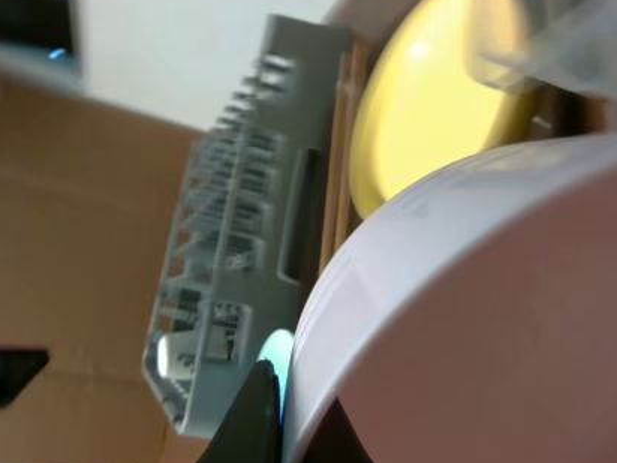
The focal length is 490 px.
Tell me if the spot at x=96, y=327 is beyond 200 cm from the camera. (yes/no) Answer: no
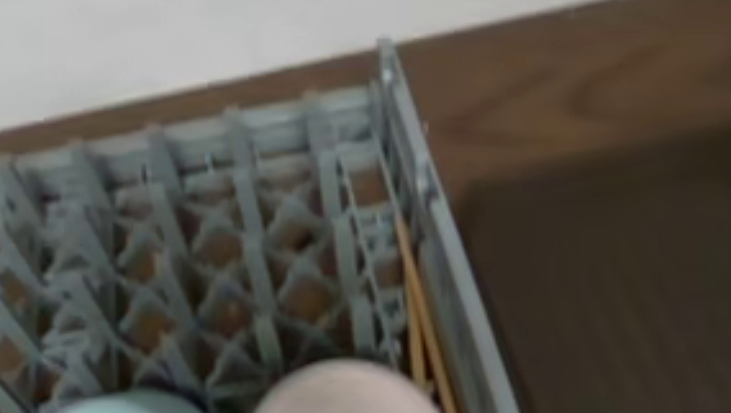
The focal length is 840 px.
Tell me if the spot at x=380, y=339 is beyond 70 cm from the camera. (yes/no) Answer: no
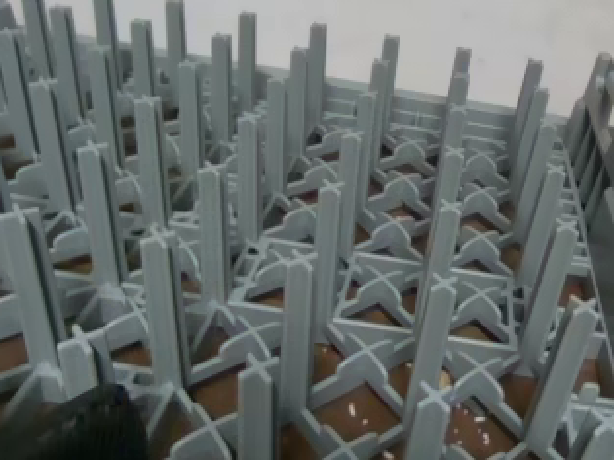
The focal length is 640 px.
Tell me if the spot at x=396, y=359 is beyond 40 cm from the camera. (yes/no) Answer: no
